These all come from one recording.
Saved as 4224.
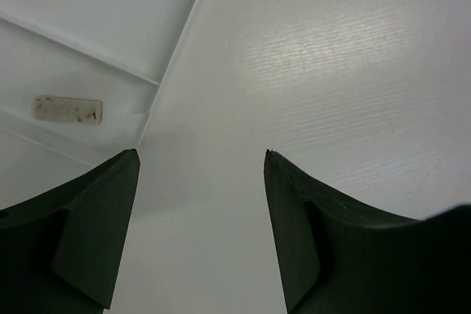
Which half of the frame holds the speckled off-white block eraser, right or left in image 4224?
left
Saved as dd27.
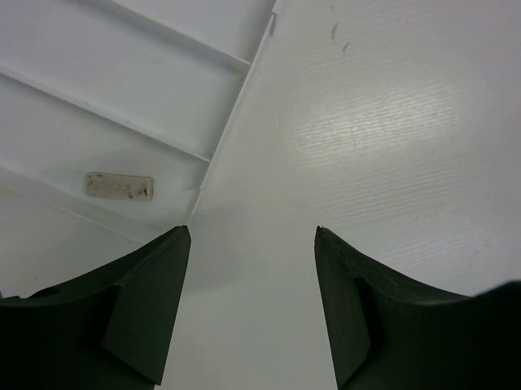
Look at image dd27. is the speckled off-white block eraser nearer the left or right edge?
left
